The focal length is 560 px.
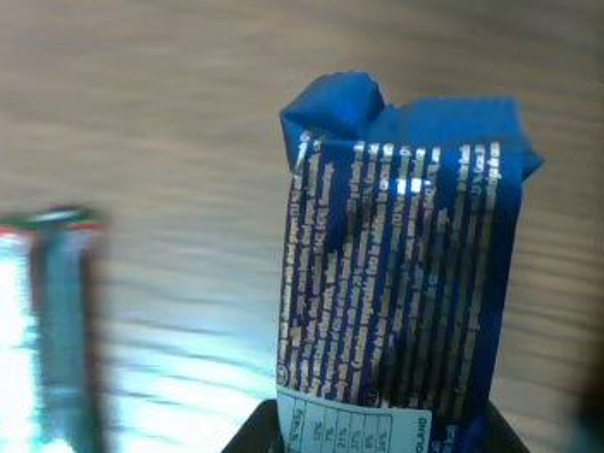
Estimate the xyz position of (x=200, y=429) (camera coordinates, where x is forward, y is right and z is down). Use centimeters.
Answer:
(22.6, -3.9, 8.0)

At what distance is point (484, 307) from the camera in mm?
73

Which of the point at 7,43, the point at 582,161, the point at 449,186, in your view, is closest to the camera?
the point at 449,186

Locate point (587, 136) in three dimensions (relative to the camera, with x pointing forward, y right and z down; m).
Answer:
(0.204, 0.110, -0.035)

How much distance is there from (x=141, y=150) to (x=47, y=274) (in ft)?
0.19

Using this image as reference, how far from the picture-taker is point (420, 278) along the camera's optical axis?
73 mm

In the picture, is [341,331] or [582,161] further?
[582,161]

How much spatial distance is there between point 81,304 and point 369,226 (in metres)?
0.18

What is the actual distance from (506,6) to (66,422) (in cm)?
23.1

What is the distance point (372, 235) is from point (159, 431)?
0.606 feet

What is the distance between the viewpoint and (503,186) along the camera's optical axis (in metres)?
0.07

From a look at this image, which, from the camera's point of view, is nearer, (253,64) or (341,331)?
(341,331)

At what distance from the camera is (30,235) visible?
0.740 feet

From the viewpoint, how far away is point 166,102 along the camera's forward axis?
22.2cm

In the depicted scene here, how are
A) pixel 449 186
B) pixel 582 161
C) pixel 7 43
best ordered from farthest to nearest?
1. pixel 7 43
2. pixel 582 161
3. pixel 449 186

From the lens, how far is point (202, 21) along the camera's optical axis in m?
0.22

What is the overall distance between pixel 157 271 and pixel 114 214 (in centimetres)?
2.7

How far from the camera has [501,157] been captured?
0.07 m

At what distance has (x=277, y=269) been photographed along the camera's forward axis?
220 millimetres

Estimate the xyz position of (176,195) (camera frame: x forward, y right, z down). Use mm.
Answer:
(223, -47, -12)

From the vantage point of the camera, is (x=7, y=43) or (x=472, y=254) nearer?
(x=472, y=254)

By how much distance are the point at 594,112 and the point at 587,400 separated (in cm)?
11.3

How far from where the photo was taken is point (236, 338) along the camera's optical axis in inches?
8.76
